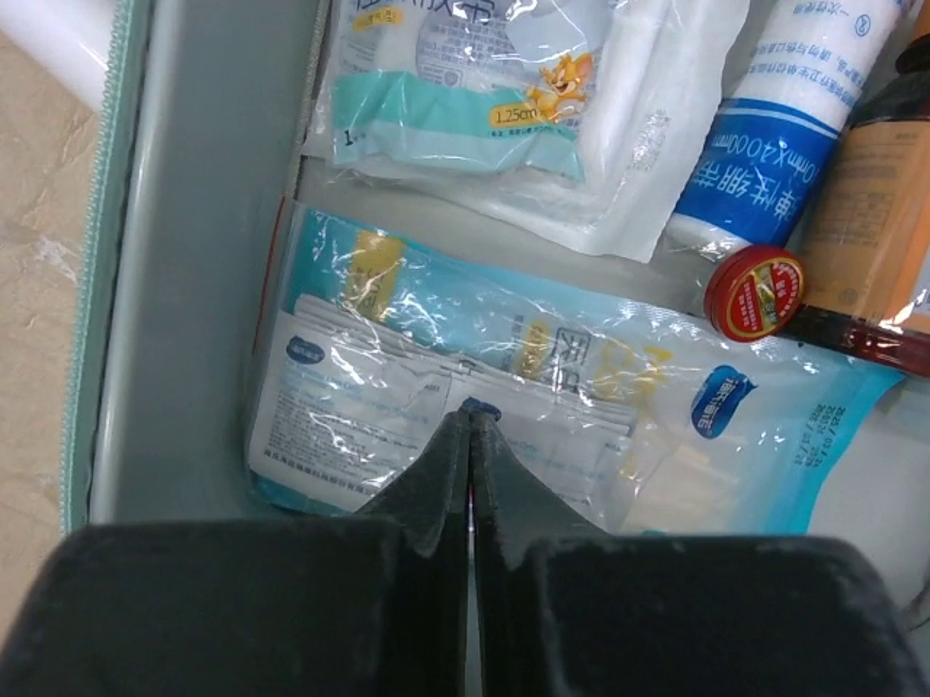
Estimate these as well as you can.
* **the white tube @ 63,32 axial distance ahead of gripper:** 8 centimetres
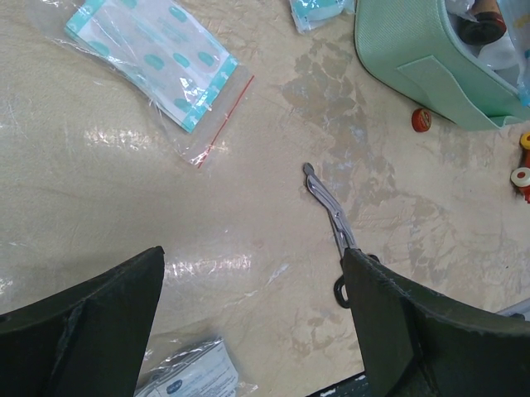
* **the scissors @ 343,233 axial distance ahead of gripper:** 10 centimetres
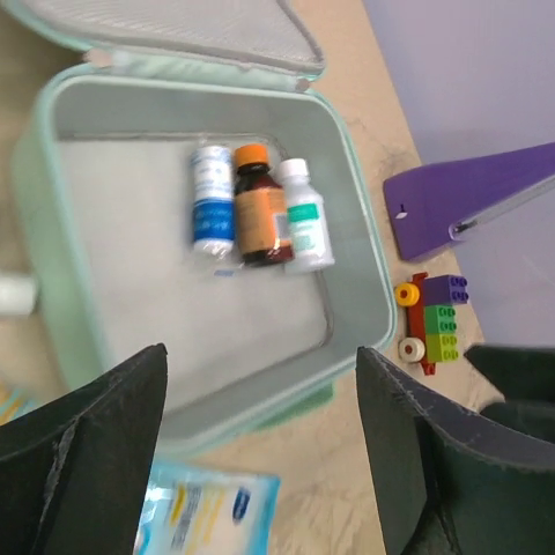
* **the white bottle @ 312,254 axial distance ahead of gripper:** 19 centimetres
